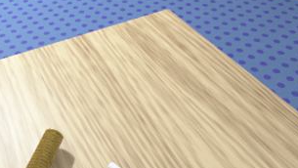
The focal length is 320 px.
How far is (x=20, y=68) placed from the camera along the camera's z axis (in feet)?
1.303

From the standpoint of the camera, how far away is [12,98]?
35.7 centimetres

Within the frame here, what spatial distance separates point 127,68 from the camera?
1.336 ft

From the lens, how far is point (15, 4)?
516mm

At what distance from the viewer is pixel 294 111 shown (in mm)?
367

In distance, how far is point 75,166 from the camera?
0.295 meters

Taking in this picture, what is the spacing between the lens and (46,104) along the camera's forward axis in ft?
1.158

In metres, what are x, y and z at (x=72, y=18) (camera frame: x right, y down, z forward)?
(-0.119, -0.102, 0.490)

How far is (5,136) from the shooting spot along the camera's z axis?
0.316 m

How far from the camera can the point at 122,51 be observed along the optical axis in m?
0.432
